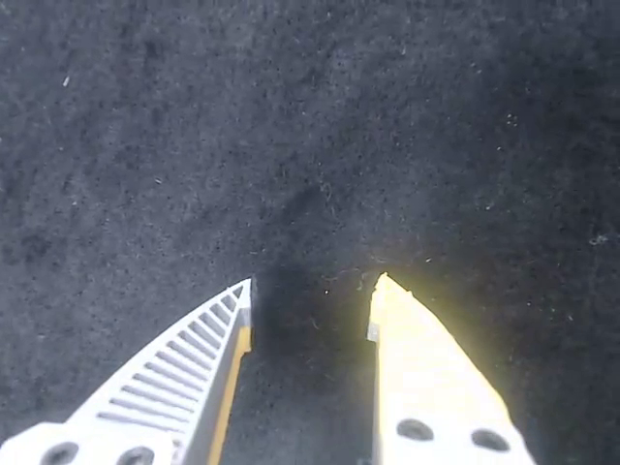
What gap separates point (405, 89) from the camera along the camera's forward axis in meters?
0.131

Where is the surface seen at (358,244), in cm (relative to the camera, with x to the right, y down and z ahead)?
(1.8, 0.5, 13.2)

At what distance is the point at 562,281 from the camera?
132 mm

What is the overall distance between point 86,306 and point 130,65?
7.3cm

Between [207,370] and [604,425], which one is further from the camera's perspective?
[604,425]

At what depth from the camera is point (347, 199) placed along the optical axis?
132mm

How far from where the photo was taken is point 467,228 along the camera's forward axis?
0.431ft

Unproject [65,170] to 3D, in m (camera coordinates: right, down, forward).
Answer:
(-0.070, -0.017, 0.133)

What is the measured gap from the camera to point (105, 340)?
0.441 ft

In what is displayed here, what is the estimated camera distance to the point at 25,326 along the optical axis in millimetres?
135

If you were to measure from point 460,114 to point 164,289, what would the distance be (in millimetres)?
103

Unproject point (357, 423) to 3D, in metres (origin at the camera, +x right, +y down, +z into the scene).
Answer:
(0.018, 0.060, 0.135)

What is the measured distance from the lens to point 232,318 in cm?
10.7

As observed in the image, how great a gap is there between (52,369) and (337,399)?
0.087 m

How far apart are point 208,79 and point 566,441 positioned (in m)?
0.153

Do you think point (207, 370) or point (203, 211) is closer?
point (207, 370)

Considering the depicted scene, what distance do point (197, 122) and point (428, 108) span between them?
0.069 meters

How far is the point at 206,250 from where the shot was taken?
0.435 ft

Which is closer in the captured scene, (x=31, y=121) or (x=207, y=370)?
(x=207, y=370)

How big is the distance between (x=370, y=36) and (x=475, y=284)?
8.0 cm

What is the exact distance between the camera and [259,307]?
0.133 m
